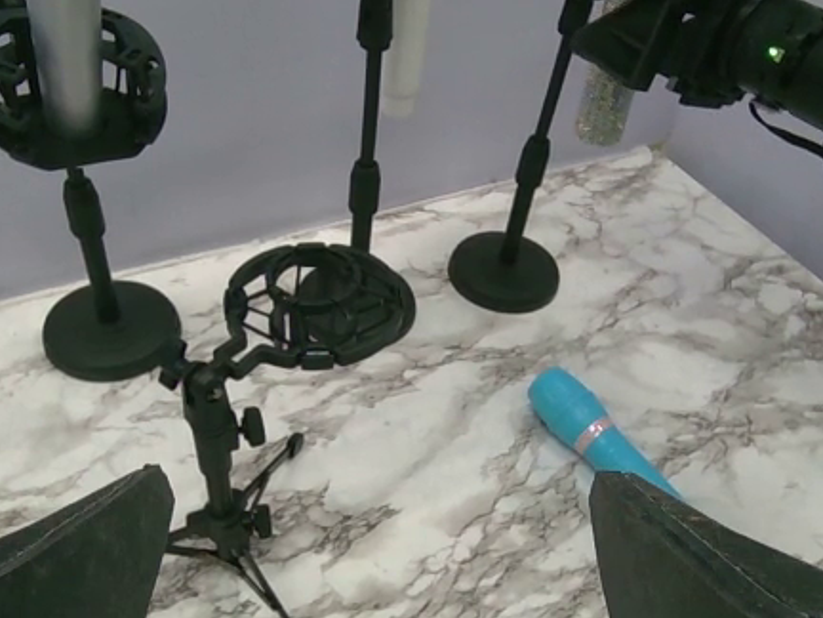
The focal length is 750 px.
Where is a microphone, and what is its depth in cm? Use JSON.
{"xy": [79, 37], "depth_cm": 36.5}
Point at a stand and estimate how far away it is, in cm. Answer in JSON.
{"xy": [501, 273], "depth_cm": 71.9}
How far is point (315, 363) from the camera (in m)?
0.39
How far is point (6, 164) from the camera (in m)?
0.57
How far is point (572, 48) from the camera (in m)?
0.53
